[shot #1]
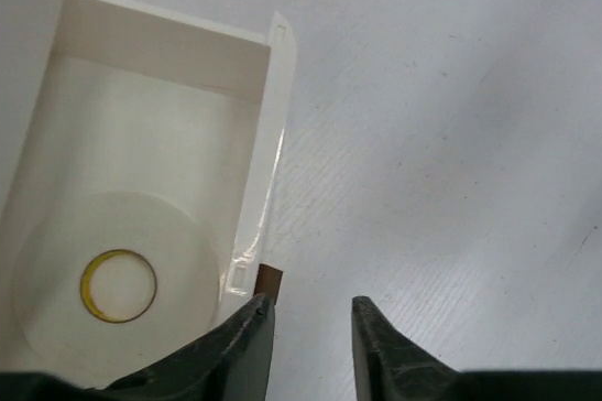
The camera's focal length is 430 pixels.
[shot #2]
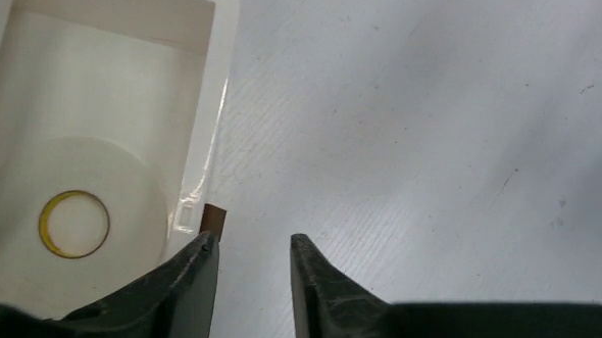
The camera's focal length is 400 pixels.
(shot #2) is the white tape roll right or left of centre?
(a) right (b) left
(b)
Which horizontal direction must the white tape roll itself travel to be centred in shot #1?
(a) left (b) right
(b)
